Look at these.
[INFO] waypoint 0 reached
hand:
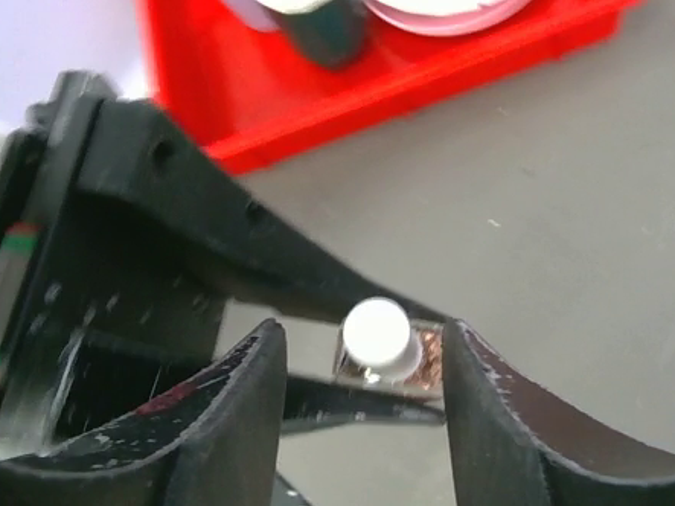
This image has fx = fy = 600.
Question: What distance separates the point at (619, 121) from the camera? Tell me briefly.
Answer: The point at (619, 121) is at a depth of 503 millimetres.

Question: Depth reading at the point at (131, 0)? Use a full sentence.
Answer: From the viewpoint of this photo, the point at (131, 0) is 680 millimetres away.

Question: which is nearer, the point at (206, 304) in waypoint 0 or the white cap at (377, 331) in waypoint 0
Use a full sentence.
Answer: In the depth comparison of the point at (206, 304) in waypoint 0 and the white cap at (377, 331) in waypoint 0, the closer one is the white cap at (377, 331) in waypoint 0.

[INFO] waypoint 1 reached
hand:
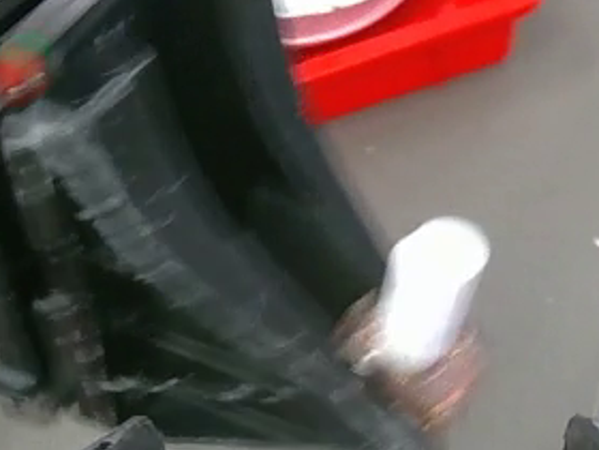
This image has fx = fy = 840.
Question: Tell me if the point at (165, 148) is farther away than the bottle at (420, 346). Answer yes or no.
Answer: no

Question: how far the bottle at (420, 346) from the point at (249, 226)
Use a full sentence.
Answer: The estimated distance from the point at (249, 226) to the bottle at (420, 346) is 52 millimetres.

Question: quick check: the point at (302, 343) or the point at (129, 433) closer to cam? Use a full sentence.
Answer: Of the point at (302, 343) and the point at (129, 433), nearest the camera position is the point at (129, 433).

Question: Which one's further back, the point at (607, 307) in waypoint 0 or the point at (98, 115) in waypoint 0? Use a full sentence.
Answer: Between the point at (607, 307) in waypoint 0 and the point at (98, 115) in waypoint 0, the object deeper in the scene is the point at (607, 307) in waypoint 0.

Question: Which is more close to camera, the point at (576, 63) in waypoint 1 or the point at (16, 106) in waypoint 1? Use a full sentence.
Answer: When the point at (576, 63) in waypoint 1 and the point at (16, 106) in waypoint 1 are compared by distance to the camera, the closer is the point at (16, 106) in waypoint 1.

